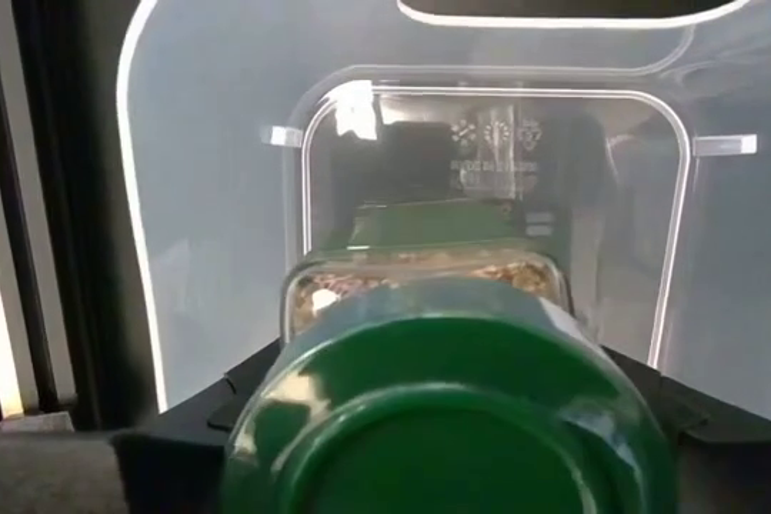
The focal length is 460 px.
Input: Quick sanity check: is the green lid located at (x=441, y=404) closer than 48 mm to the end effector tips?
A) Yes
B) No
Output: B)
